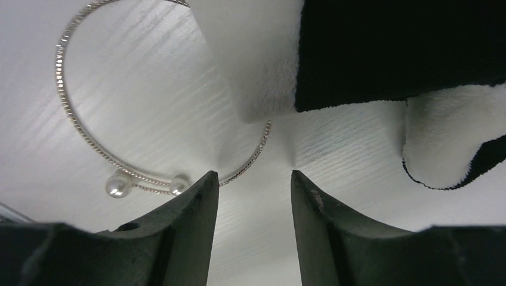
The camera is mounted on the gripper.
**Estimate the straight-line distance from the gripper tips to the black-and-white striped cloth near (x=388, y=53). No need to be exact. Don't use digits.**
Ten centimetres

